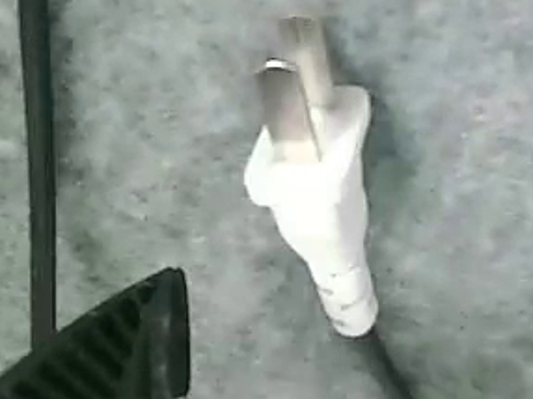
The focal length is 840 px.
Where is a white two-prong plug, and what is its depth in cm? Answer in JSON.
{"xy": [310, 183], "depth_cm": 12.4}
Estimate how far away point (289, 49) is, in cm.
12.6
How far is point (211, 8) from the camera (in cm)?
12.9
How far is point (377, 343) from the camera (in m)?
0.148
